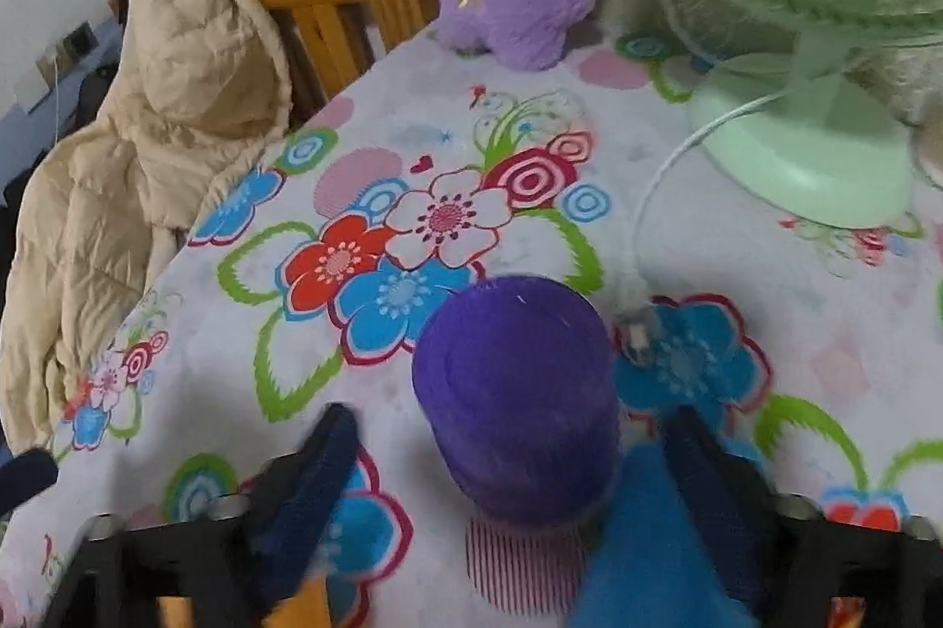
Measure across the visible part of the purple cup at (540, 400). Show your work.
Real size ~ 5.0 cm
Endpoints: (424, 411), (616, 393)
Size in pixels = sqrt((616 - 424)**2 + (411 - 393)**2) = 193 px
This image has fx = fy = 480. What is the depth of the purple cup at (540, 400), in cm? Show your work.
Distance = focal length * real size / size in pixels = 480 * 5.0 / 193 = 12.4 cm
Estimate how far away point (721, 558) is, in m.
0.07
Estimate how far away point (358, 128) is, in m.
0.33
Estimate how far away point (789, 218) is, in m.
0.24
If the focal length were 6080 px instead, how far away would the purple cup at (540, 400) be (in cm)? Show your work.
Distance = focal length * real size / size in pixels = 6080 * 5.0 / 193 = 157.5 cm
